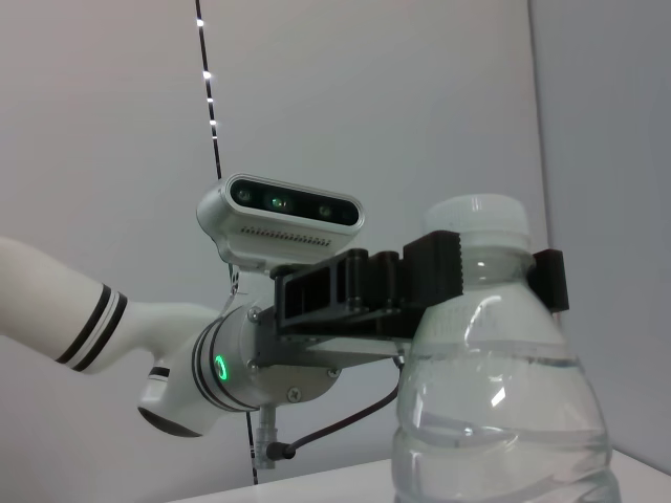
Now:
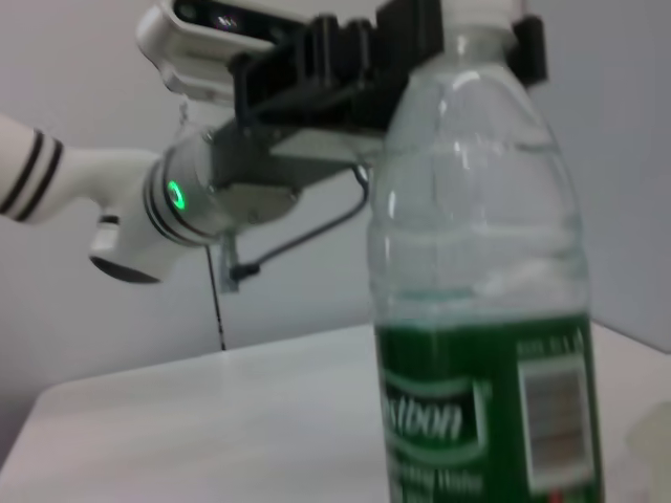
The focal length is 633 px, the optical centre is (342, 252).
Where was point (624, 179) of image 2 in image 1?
[651, 316]
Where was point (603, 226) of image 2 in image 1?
[634, 361]
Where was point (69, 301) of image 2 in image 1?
[108, 432]
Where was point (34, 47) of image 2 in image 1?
[95, 194]
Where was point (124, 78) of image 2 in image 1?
[175, 220]
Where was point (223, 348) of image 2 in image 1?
[256, 482]
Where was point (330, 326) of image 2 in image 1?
[363, 459]
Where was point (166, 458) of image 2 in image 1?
out of view
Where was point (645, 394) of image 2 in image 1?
out of view
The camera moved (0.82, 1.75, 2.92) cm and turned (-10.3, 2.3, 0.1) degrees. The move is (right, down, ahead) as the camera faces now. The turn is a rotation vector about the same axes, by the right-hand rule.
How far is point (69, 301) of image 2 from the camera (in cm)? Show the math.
Same point in image 1: (108, 432)
Lens distortion: small
Corrected for the turn = (108, 432) rotated by (10.3, -2.3, -0.1) degrees = (87, 316)
Disparity in x = 87 − 69 = 18 px
Pixels from centre = 87 − 342 = -255 px
Depth = (focal length × move right − pixels from centre × move ahead) / disparity = (633 × 0.82 − (-255) × 2.92) / 18 = (519.06 − (-744.6)) / 18 = 1263.66 / 18 = 70.2 cm
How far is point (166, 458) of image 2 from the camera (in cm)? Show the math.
Same point in image 1: out of view, so can't triangulate
Depth ≈ 50.7 cm
